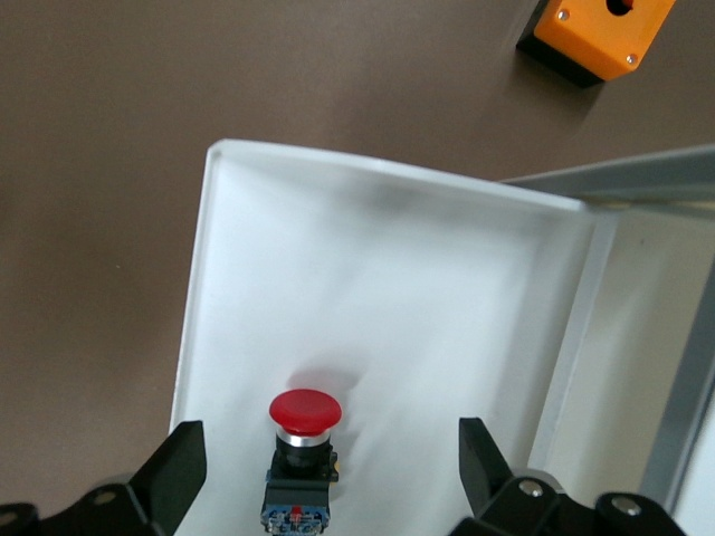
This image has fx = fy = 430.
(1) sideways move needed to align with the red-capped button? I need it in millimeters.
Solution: left: 16 millimeters
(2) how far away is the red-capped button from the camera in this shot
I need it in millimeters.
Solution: 225 millimeters
